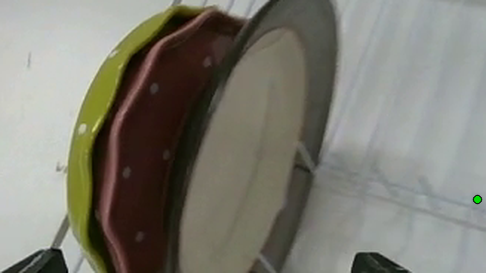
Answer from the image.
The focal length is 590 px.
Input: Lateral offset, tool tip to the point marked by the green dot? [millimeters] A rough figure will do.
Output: right 203 millimeters
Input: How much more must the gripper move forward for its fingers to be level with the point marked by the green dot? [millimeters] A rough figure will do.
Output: ~195 millimeters
